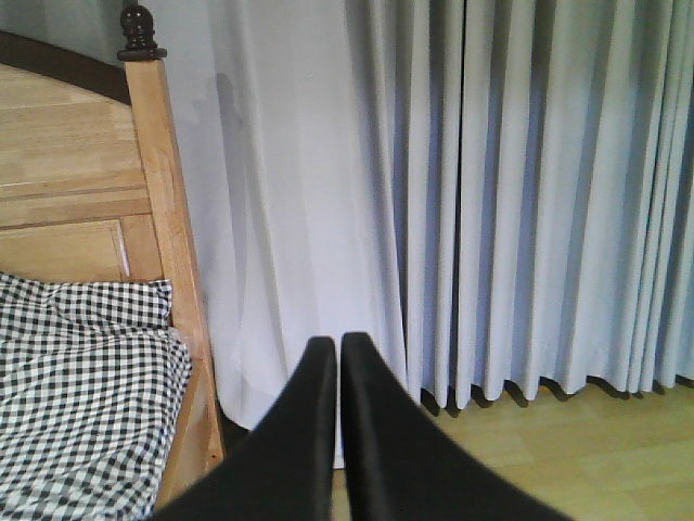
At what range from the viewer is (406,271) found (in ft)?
4.59

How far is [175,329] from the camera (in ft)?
3.73

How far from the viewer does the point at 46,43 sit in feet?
3.22

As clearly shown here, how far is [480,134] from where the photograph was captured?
4.296ft

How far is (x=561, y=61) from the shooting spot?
50.35 inches

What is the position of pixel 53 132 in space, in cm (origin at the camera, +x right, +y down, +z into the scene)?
(-53.1, -19.6, 101.9)

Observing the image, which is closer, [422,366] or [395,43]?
[395,43]

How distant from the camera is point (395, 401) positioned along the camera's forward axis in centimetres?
8.9

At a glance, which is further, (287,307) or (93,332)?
(287,307)

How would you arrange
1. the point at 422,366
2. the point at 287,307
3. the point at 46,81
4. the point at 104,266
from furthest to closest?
the point at 422,366
the point at 287,307
the point at 104,266
the point at 46,81

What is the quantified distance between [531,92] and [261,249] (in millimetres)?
763

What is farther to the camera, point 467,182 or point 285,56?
point 467,182

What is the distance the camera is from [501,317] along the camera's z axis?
1481 mm

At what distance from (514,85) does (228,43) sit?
0.67 meters

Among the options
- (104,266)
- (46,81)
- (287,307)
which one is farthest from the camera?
(287,307)

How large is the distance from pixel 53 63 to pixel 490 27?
93.2 centimetres

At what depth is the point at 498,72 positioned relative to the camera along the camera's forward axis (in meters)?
1.30

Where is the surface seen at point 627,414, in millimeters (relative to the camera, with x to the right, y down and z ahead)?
(817, 498, 1531)

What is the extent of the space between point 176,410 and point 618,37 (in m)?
1.27

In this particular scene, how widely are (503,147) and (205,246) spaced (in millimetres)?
757

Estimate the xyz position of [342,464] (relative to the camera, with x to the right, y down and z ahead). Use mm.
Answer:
(1, 46, 109)

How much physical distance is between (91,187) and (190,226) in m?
0.20

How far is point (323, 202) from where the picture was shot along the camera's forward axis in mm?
1224
